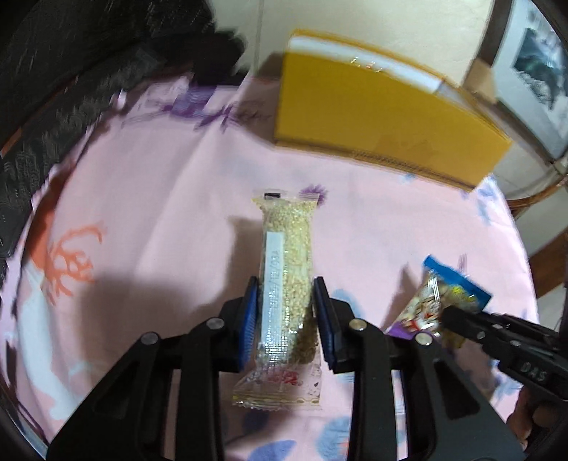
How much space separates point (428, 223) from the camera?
0.21m

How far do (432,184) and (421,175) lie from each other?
2.2cm

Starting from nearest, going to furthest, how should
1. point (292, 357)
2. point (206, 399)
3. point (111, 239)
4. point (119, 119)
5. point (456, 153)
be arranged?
point (206, 399) < point (292, 357) < point (111, 239) < point (456, 153) < point (119, 119)

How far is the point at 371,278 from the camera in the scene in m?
0.17

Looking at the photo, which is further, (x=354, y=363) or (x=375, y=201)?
(x=375, y=201)

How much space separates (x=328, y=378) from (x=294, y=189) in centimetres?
16.6

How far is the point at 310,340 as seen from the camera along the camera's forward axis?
0.306ft

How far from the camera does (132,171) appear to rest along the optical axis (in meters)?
0.20

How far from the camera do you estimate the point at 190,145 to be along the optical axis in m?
0.23

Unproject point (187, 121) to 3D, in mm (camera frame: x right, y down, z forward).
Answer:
(-131, -148, 256)

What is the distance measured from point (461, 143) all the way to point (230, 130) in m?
0.29

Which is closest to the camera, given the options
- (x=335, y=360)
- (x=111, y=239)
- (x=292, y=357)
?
(x=335, y=360)

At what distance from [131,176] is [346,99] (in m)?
0.24

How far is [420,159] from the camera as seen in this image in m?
0.23

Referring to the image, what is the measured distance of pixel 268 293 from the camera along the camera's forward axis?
0.327 ft

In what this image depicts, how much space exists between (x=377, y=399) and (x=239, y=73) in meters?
0.45

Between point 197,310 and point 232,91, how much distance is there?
339 mm

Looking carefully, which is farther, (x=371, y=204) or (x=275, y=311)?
(x=371, y=204)

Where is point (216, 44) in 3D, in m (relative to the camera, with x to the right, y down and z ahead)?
(-0.115, -0.313, 0.266)

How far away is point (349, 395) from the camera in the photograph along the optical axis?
120 millimetres

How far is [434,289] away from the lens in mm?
132

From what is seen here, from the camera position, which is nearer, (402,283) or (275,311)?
(275,311)

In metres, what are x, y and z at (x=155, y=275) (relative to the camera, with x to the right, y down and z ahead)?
(-0.099, 0.035, 0.149)
